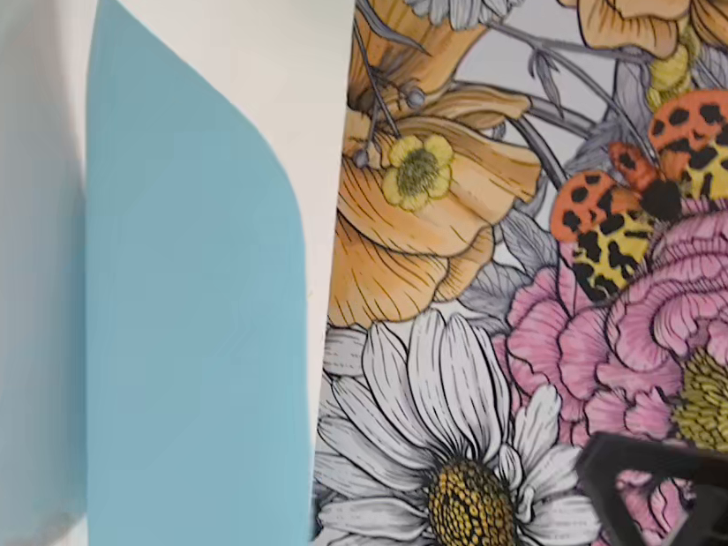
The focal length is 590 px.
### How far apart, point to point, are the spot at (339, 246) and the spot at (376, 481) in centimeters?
20.8 centimetres

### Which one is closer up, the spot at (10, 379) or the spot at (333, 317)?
the spot at (10, 379)

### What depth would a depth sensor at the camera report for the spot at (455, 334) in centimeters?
50.6 centimetres

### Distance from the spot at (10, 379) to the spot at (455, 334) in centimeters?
37.5 centimetres

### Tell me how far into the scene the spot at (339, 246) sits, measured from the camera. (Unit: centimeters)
53.1 centimetres

